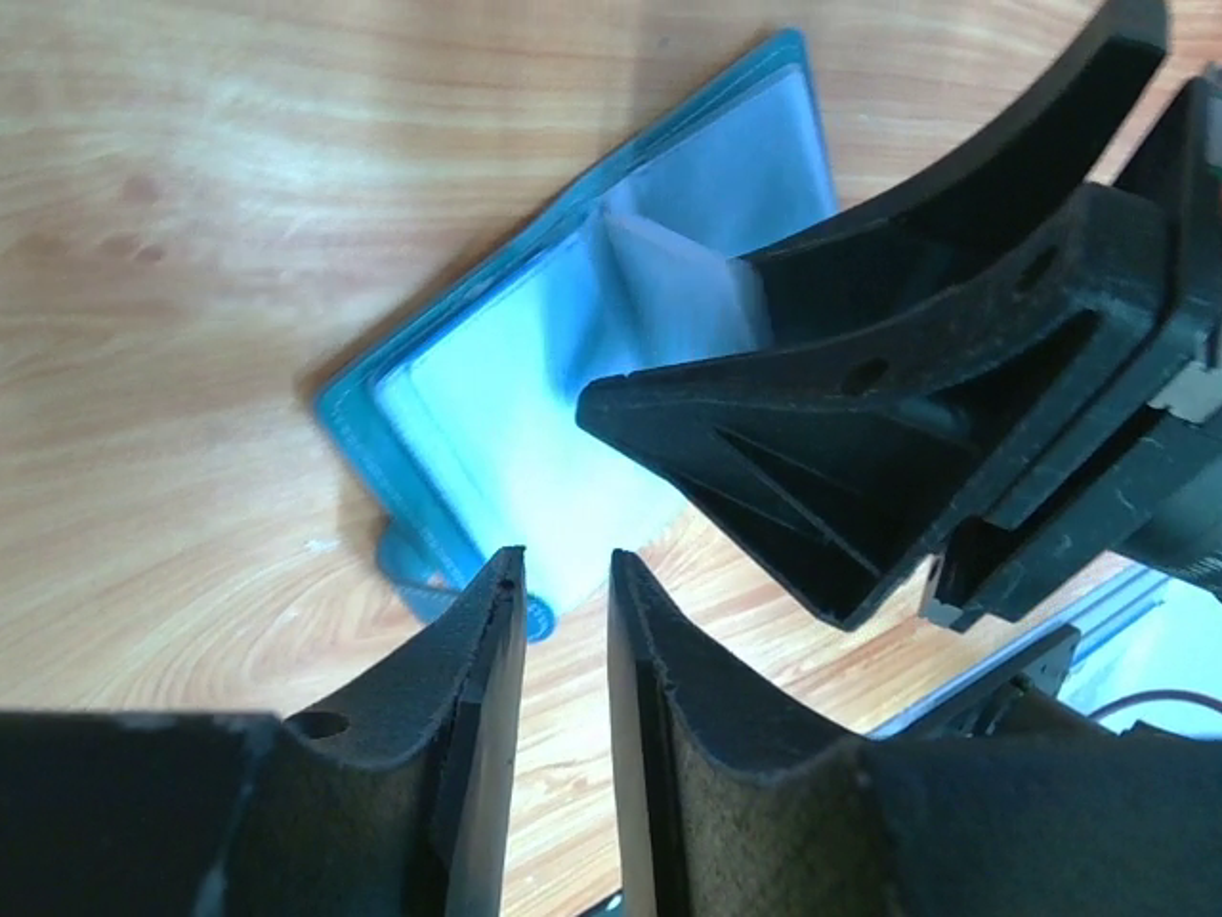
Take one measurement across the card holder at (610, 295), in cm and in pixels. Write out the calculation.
Physical span ≈ 16.6 cm
Opposite edges: (376, 558), (831, 187)
Span in pixels = √((831 − 376)² + (558 − 187)²) = 587 px
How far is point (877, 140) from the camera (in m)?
0.256
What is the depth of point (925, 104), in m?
0.263
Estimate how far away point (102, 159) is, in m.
0.139
